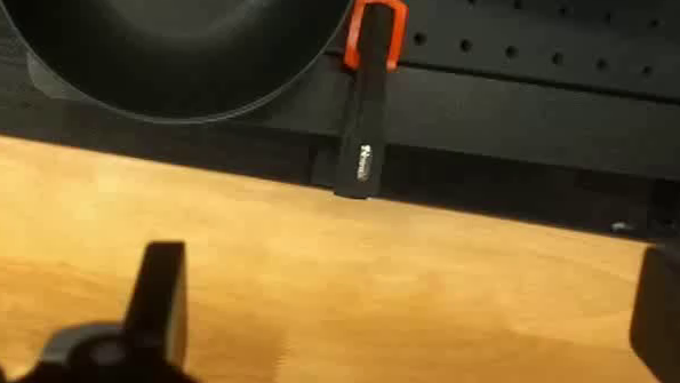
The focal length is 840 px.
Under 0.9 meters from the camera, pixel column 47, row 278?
yes
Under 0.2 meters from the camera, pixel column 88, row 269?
no
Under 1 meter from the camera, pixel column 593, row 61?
yes
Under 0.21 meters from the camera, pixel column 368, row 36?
no
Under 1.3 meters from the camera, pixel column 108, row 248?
yes
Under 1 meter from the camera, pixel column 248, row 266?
yes
